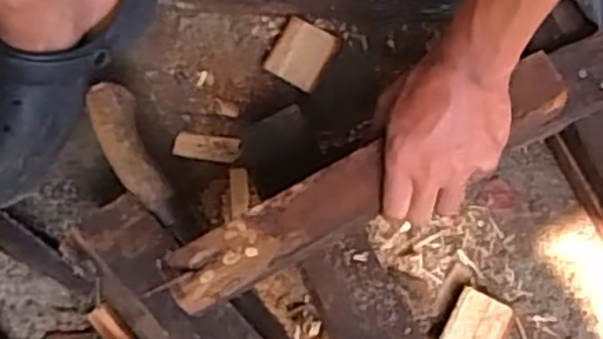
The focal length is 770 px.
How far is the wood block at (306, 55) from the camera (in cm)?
75.3
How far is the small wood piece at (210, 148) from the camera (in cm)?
73.3
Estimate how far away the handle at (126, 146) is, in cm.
65.9
